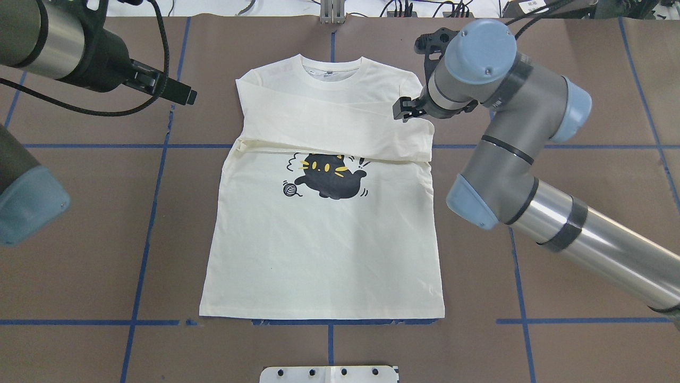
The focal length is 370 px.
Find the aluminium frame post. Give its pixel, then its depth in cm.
(332, 11), 99.1 cm
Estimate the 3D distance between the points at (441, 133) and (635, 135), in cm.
48.1
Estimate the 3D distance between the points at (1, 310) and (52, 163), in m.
0.33
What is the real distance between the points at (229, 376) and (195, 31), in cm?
86.8
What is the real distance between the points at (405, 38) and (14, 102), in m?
1.02
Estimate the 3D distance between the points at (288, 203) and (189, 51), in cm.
50.9
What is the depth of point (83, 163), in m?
0.88
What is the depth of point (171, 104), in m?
0.94
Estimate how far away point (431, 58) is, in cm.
60.0
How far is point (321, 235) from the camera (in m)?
0.82
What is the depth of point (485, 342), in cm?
74.6
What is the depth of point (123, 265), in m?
0.79
